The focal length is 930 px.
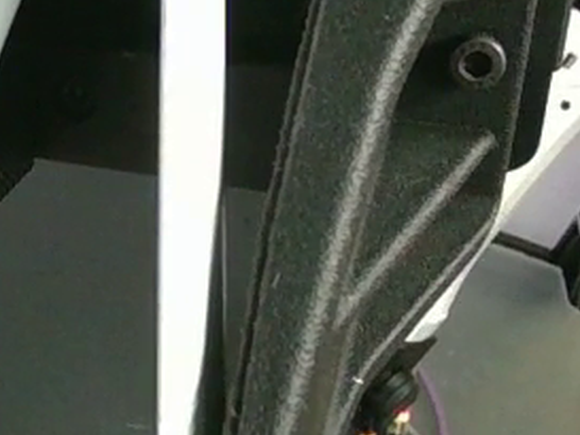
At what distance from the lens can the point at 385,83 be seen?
0.280 feet

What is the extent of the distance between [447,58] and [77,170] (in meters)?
0.666

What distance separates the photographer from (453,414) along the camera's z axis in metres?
0.710

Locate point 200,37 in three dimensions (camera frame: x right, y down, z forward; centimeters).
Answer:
(-0.9, -1.7, 8.7)

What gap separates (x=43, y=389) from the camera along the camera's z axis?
0.595 metres

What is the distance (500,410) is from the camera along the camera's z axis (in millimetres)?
731

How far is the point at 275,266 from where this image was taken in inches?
3.28

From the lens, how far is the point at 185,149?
0.273 feet

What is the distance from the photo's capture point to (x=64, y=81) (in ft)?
0.435

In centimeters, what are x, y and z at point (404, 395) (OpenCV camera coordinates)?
(6.9, 11.0, 59.4)

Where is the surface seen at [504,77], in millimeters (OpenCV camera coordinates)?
(27, -18, 121)

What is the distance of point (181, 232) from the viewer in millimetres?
82

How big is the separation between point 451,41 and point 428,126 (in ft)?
0.038

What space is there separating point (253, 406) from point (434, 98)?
0.056m

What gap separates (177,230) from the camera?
3.21 inches
